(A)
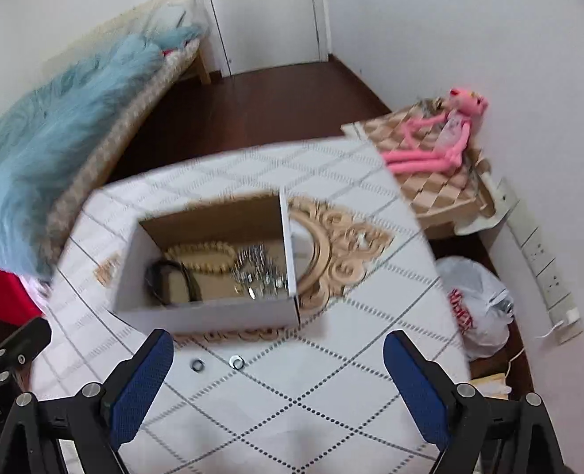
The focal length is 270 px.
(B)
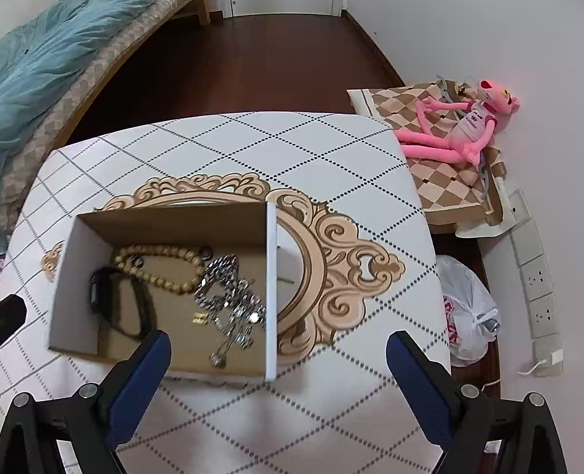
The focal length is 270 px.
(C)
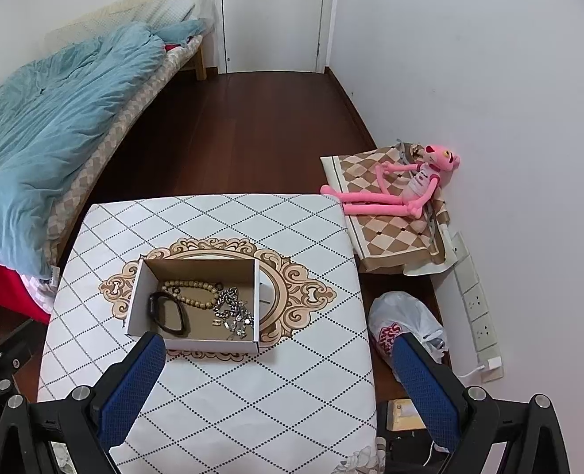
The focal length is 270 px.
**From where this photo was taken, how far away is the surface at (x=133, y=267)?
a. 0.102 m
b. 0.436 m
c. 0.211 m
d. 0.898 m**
b

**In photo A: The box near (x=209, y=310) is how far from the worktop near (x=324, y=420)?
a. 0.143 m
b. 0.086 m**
a

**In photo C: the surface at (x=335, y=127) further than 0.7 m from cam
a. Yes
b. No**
a

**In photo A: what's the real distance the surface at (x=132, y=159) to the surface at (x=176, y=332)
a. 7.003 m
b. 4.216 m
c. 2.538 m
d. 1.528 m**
d

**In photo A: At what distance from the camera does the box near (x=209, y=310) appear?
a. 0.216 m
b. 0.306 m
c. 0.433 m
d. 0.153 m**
a

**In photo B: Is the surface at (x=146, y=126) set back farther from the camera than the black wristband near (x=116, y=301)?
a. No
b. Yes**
b

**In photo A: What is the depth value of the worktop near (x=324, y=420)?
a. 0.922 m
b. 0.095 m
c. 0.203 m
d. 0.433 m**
c

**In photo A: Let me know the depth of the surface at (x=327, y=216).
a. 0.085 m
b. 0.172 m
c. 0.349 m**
c

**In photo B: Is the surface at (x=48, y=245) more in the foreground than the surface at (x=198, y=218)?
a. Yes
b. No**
b

